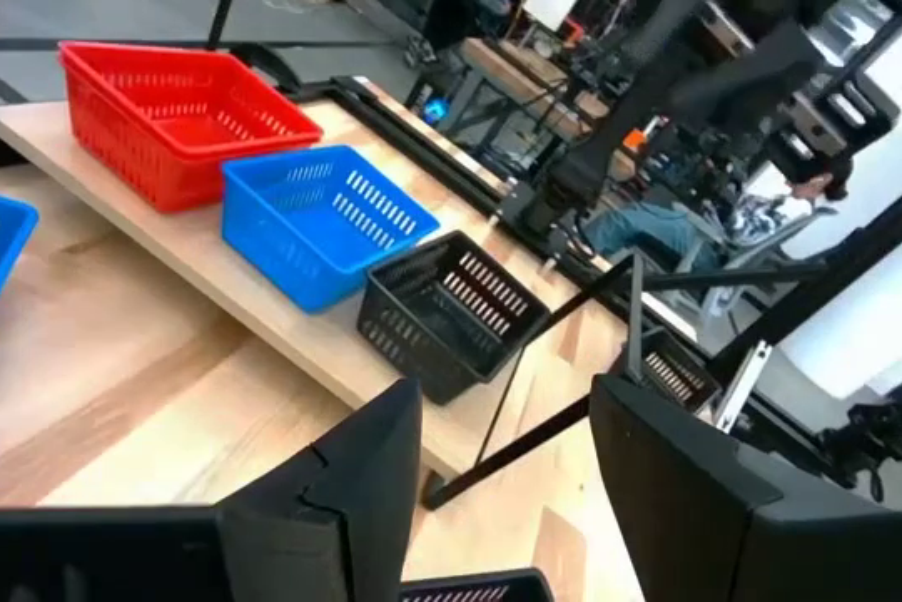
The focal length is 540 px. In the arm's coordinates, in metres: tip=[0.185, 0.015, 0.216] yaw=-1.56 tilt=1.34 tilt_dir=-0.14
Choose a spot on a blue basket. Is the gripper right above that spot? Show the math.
Blue basket: pixel (321, 218)
Going straight down, the gripper lands: below the picture
Error right in the picture ≈ -0.032 m
Error up in the picture ≈ 0.351 m
Picture right, in the arm's axes = (cos(yaw), sin(yaw)) = (cos(-1.56), sin(-1.56)) = (0.011, -1.000)
Picture up, in the arm's axes = (-sin(yaw), cos(yaw)) = (1.000, 0.011)
Move = error right · picture right + error up · picture up = -0.032 · (0.011, -1.000) + 0.351 · (1.000, 0.011) = (0.351, 0.036) m
Target = tip + move = (0.185, 0.015) + (0.351, 0.036) = (0.536, 0.051) m
Length of the move = √(0.351² + 0.036²) = 0.353 m
Lined up (within 0.02 m)? 0.353 ≥ 0.02, so no
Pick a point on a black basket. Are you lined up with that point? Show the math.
Black basket: pixel (451, 315)
Going straight down, the gripper lands: below the picture
Error right in the picture ≈ 0.108 m
Error up in the picture ≈ 0.323 m
Picture right, in the arm's axes = (cos(yaw), sin(yaw)) = (cos(-1.56), sin(-1.56)) = (0.011, -1.000)
Picture up, in the arm's axes = (-sin(yaw), cos(yaw)) = (1.000, 0.011)
Move = error right · picture right + error up · picture up = 0.108 · (0.011, -1.000) + 0.323 · (1.000, 0.011) = (0.324, -0.104) m
Target = tip + move = (0.185, 0.015) + (0.324, -0.104) = (0.509, -0.089) m
Length of the move = √(0.324² + (-0.104)²) = 0.340 m
Lined up (within 0.02 m)? 0.340 ≥ 0.02, so no
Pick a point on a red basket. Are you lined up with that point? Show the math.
Red basket: pixel (176, 111)
Going straight down, the gripper lands: below the picture
Error right in the picture ≈ -0.173 m
Error up in the picture ≈ 0.371 m
Picture right, in the arm's axes = (cos(yaw), sin(yaw)) = (cos(-1.56), sin(-1.56)) = (0.011, -1.000)
Picture up, in the arm's axes = (-sin(yaw), cos(yaw)) = (1.000, 0.011)
Move = error right · picture right + error up · picture up = -0.173 · (0.011, -1.000) + 0.371 · (1.000, 0.011) = (0.369, 0.177) m
Target = tip + move = (0.185, 0.015) + (0.369, 0.177) = (0.554, 0.192) m
Length of the move = √(0.369² + 0.177²) = 0.409 m
Lined up (within 0.02 m)? 0.409 ≥ 0.02, so no
